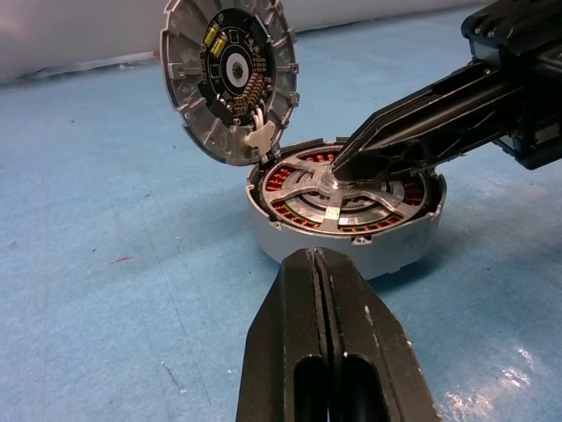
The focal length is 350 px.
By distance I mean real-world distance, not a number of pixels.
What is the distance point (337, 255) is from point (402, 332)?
1.11 inches

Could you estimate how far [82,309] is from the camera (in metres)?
0.17

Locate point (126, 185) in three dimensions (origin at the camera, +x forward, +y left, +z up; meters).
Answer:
(0.247, 0.111, 0.021)

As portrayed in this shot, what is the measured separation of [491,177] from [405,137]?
0.468 feet

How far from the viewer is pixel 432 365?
14.0 centimetres

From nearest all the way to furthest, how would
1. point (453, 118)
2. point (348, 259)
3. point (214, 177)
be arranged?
point (348, 259) < point (453, 118) < point (214, 177)

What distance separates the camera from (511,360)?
0.464ft

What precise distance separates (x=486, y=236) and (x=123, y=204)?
22.7 centimetres

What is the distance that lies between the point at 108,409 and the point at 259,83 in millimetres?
161

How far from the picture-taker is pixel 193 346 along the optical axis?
0.15 m

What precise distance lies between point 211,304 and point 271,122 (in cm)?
9.9

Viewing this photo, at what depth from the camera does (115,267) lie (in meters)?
0.19

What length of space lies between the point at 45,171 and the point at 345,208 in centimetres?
24.3

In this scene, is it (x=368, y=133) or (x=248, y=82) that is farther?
(x=248, y=82)

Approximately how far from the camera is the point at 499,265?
0.18 meters

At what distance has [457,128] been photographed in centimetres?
13.5

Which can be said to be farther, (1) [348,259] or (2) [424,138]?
(2) [424,138]

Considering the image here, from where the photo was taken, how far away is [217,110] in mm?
161

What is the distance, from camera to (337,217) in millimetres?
152

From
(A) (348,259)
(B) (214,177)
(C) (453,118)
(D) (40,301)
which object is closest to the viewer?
(A) (348,259)

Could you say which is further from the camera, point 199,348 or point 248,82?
point 248,82

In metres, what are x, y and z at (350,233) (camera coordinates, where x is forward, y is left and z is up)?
(0.145, -0.029, -0.007)

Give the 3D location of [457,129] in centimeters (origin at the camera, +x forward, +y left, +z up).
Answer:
(13.5, -6.9, 3.4)
